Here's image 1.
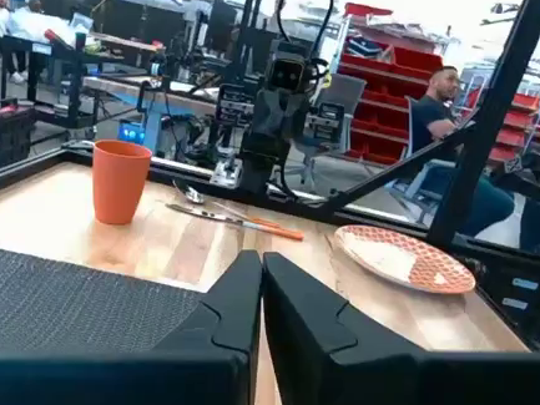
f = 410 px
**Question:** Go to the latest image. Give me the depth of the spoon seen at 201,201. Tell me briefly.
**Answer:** Maybe 0.693 m.

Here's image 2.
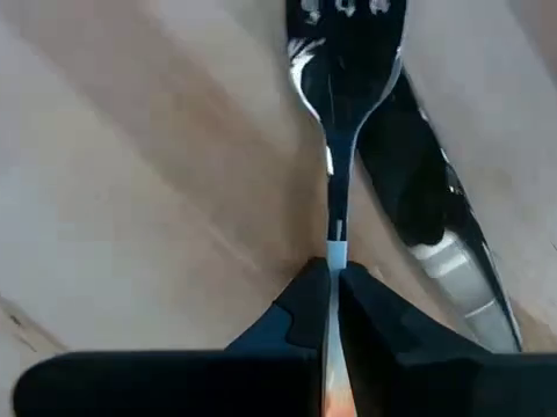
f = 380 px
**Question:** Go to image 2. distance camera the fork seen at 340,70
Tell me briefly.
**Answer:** About 0.080 m from the camera.

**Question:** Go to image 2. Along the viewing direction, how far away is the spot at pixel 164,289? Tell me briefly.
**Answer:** 0.112 m.

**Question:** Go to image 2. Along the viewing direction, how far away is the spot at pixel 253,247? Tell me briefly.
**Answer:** Maybe 0.101 m.

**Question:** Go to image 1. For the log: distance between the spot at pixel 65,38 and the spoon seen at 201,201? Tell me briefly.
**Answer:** Estimated: 2.755 m.

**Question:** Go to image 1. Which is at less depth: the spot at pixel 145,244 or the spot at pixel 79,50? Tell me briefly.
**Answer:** It looks like the spot at pixel 145,244 is nearer.

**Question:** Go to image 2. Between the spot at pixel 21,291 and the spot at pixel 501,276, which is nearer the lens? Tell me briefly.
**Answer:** Going with the spot at pixel 501,276.

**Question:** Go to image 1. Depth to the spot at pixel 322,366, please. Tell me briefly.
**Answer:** Maybe 0.063 m.

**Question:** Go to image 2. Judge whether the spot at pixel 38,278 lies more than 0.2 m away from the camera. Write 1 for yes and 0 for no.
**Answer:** 0

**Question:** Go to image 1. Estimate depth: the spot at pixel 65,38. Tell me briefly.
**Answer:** It's about 2.768 m away.

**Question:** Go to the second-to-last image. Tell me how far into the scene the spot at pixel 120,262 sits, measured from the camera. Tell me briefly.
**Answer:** Approximately 0.445 m.

